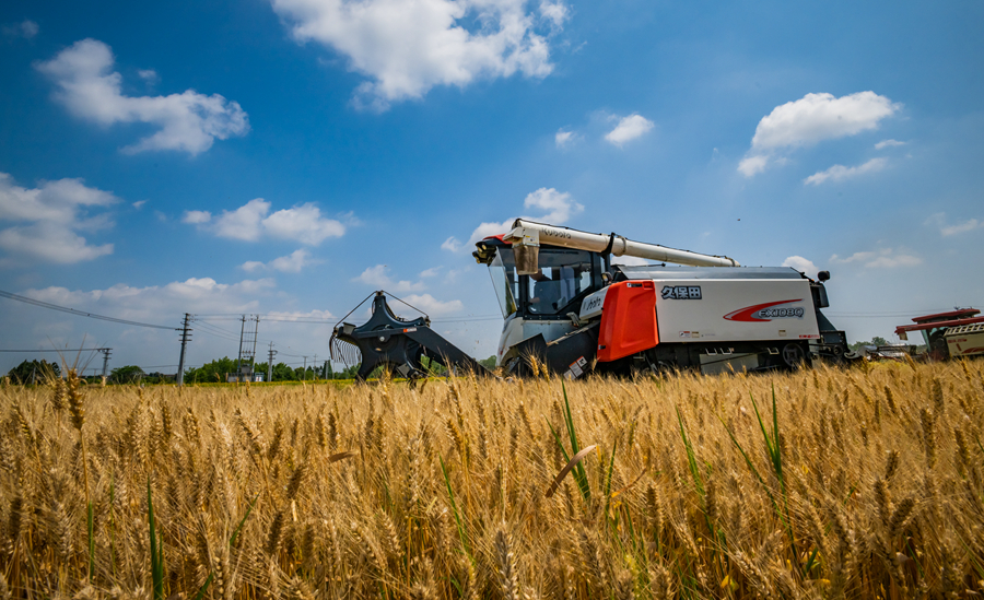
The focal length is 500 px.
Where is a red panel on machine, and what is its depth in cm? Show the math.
Pixel: (628, 320)
Edge pixels: (613, 360), (642, 281)
Span in the image = √((642 - 613)² + (360 - 281)²) = 84 px
Physical span ≈ 81.9 cm
Distance = focal length × physical span / span in the image = 500 × 81.9 / 84 = 487.5 cm
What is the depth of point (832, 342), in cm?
561.8
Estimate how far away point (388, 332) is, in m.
5.03
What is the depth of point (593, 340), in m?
5.11
